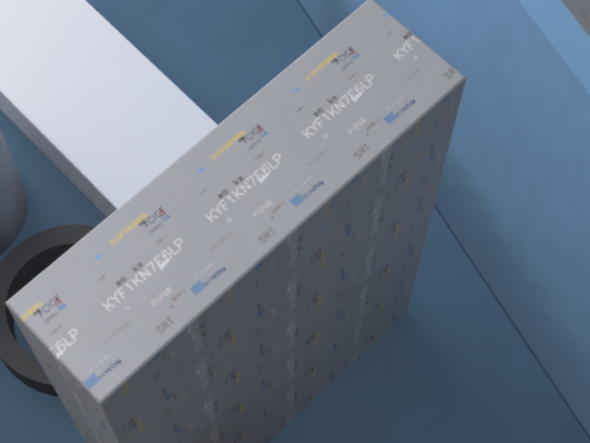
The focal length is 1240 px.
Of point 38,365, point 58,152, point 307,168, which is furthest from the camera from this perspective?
point 58,152

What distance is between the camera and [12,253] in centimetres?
74.4

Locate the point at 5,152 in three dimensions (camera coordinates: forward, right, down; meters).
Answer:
(0.724, -0.169, -0.040)

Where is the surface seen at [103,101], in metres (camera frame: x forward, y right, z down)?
(0.771, -0.119, -0.075)

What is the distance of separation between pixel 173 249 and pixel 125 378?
5.3cm

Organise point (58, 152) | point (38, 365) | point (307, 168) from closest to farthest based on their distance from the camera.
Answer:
point (307, 168)
point (38, 365)
point (58, 152)

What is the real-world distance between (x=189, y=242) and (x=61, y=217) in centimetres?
32.4

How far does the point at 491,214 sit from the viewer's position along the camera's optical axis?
33.06 inches

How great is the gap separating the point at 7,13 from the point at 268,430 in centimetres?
31.9

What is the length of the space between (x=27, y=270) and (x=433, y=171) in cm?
29.2

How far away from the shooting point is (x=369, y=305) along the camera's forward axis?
2.184ft

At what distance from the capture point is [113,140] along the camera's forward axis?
2.490ft

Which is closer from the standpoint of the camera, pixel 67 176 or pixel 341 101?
pixel 341 101

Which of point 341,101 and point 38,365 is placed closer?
point 341,101

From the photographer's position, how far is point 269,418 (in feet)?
2.222

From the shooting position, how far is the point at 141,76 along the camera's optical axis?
2.553ft

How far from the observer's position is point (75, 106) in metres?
0.769

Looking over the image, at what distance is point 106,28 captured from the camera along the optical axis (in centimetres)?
79.3

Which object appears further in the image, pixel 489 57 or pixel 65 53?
pixel 65 53

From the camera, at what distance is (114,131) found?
76.2 cm

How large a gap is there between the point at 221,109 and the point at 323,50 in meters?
0.308

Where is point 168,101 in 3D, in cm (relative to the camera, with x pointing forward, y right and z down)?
(77.1, -7.9, -7.5)

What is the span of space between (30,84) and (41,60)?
0.060ft
